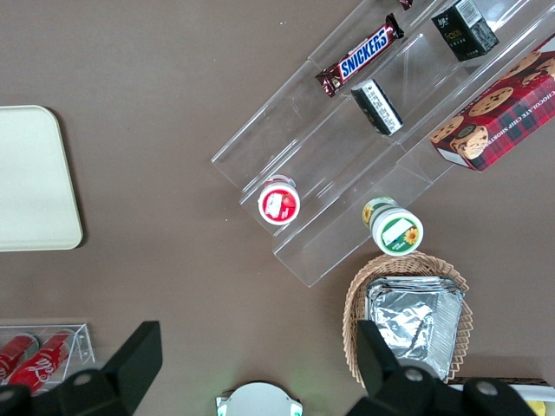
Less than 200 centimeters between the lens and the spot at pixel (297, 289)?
Yep.
